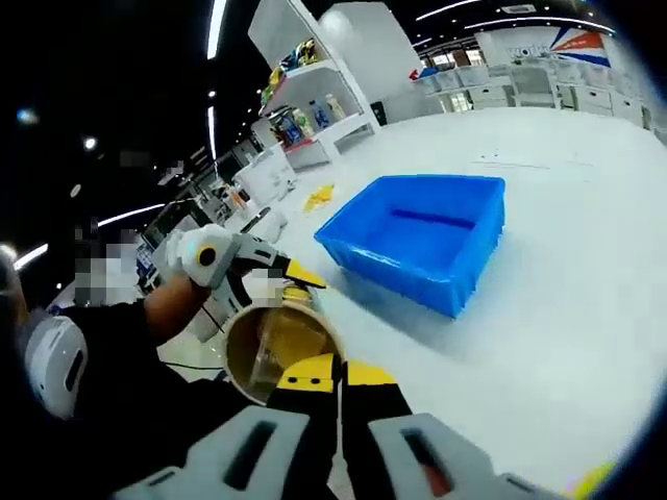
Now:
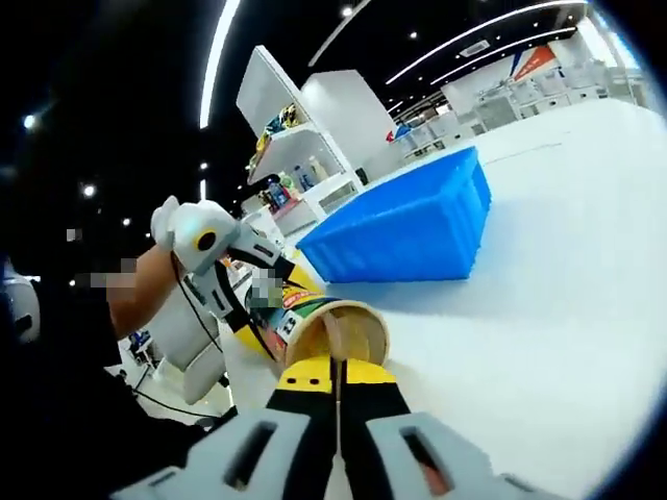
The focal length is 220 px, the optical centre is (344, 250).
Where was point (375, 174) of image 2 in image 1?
[394, 113]
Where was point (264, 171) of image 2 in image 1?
[277, 103]
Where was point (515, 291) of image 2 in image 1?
[479, 348]
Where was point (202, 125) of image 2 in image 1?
[210, 56]
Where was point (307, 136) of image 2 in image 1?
[326, 74]
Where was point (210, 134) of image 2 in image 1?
[218, 63]
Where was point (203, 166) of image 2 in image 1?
[211, 94]
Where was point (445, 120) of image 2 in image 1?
[475, 72]
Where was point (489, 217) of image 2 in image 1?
[493, 251]
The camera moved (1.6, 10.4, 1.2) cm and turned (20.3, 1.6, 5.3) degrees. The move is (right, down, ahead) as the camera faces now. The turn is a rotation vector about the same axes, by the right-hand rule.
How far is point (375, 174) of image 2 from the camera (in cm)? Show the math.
Match in image 1: (394, 113)
Lens distortion: too large to triangulate
Depth: about 221.8 cm
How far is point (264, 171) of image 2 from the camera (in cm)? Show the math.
Match in image 1: (277, 103)
Lens distortion: too large to triangulate
Depth: about 147.3 cm
